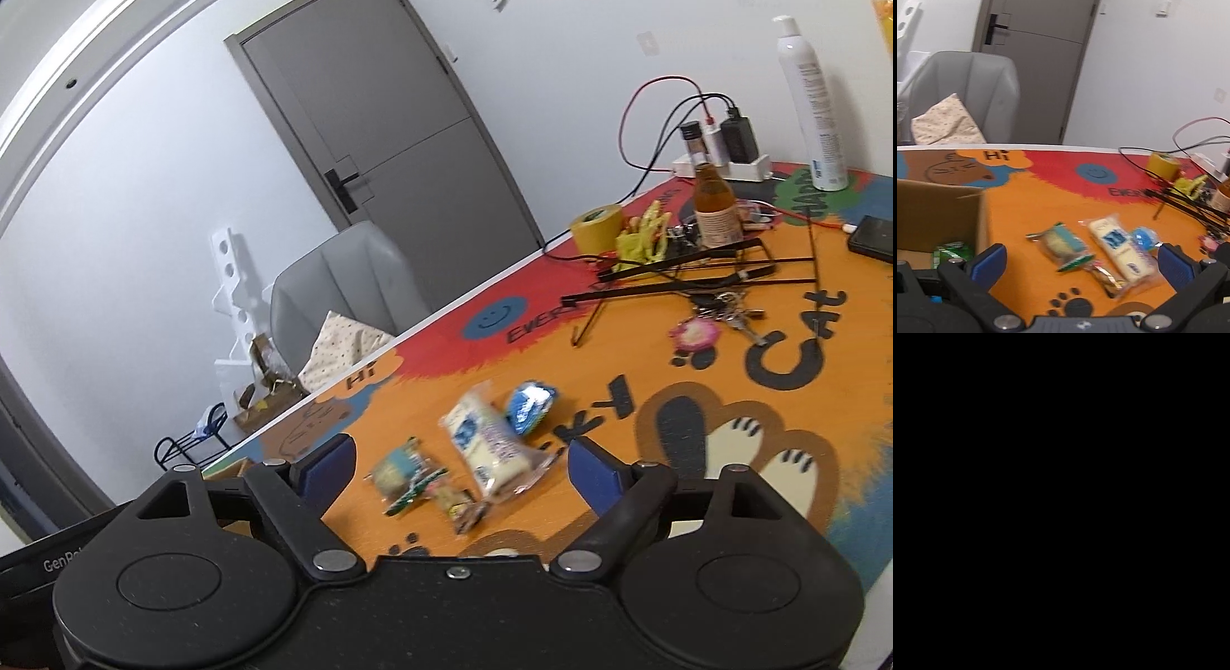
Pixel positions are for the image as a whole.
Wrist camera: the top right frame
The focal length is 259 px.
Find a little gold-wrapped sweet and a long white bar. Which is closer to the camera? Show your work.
Little gold-wrapped sweet: at (1109, 279), depth: about 30.4 cm
Long white bar: at (1120, 248), depth: about 34.4 cm
Depths: 30.4 < 34.4
Answer: little gold-wrapped sweet
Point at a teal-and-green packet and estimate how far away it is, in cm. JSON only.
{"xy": [1063, 244], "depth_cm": 32.9}
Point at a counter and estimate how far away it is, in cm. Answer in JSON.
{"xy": [1030, 202], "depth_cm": 42.7}
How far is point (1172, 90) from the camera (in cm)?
112.3
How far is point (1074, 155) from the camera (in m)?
0.632
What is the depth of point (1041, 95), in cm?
201.1
